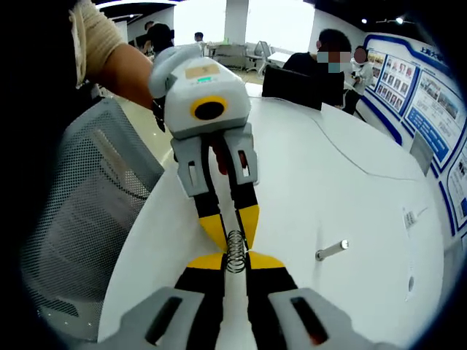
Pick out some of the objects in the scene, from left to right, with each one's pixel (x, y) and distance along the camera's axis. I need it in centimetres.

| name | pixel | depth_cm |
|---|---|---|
| gray mesh chair | [257, 54] | 305.8 |
| black laptop | [298, 88] | 41.2 |
| silver metal cylinder | [321, 254] | 16.6 |

